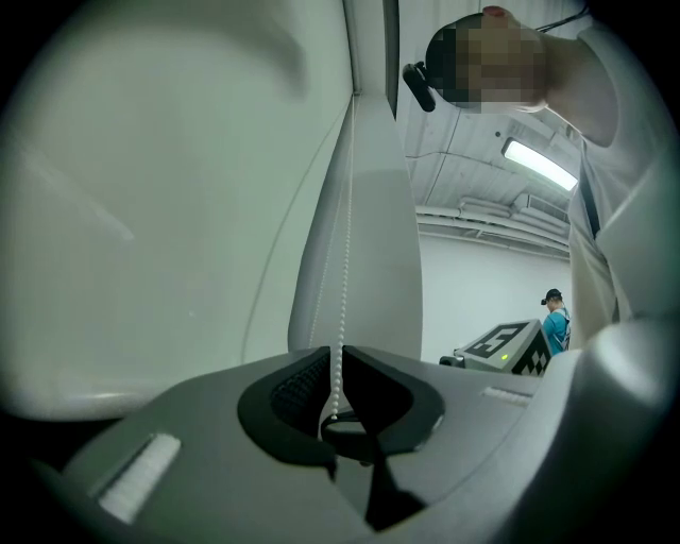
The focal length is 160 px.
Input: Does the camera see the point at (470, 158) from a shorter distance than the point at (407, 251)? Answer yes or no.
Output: no
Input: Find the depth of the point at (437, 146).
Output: 1.16 m
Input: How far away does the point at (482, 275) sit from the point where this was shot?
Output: 1.73 m
